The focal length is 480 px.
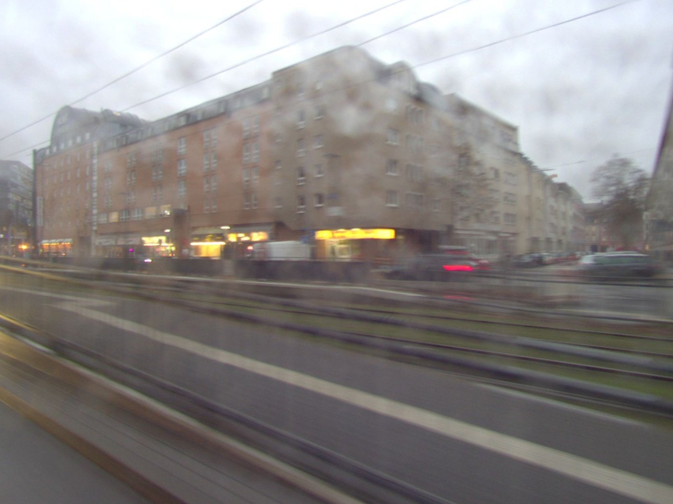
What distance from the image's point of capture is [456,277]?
1426 cm

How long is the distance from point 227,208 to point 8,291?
4949 centimetres

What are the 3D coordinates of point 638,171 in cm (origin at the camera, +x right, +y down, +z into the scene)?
(3137, -818, 4971)

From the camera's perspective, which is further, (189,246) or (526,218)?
(526,218)

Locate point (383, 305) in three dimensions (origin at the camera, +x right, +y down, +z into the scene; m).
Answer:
(1.28, 1.41, 13.06)

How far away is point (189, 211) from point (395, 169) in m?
31.7

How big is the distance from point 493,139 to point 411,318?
5625 centimetres

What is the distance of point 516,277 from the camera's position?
13117 mm

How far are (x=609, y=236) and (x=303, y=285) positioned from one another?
58.3 feet

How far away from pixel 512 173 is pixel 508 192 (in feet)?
10.0

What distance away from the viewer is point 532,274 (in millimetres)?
10793

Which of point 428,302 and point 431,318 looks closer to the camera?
point 431,318

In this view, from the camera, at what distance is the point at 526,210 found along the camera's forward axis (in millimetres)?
68879

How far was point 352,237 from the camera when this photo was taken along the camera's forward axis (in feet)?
139

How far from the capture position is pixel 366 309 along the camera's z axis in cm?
1255

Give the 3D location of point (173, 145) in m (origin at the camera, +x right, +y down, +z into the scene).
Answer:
(-21.59, -13.76, 62.96)

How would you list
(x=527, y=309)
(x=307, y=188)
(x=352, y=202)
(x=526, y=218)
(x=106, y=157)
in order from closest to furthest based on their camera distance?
(x=527, y=309)
(x=352, y=202)
(x=307, y=188)
(x=526, y=218)
(x=106, y=157)

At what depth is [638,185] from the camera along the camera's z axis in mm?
49708

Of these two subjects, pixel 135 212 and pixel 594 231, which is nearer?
pixel 594 231

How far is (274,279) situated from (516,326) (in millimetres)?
11397

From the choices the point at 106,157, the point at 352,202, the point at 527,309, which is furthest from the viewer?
the point at 106,157

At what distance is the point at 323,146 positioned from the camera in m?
44.4

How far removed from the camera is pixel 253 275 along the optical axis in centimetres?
2044
